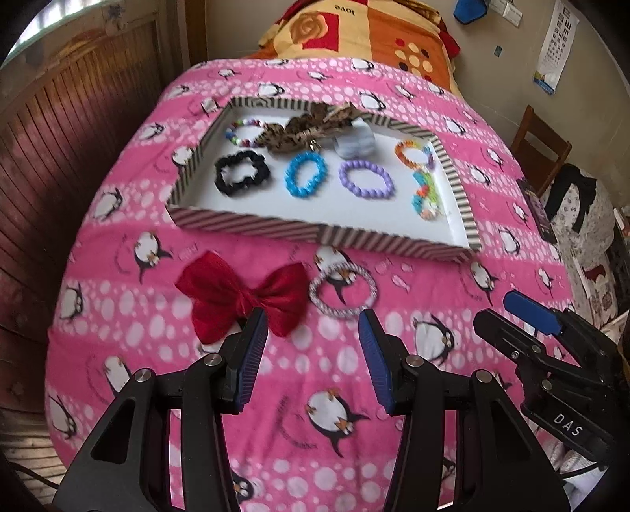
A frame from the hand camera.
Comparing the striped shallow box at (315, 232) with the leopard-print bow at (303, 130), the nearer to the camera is the striped shallow box.
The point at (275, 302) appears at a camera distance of 19.0 cm.
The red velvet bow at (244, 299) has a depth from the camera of 18.2 cm.
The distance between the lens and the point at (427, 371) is 6.9 cm.
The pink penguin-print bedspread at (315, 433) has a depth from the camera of 15.7 cm.
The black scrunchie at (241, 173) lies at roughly 26.6 cm from the camera.
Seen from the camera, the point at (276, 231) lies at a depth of 21.6 cm.
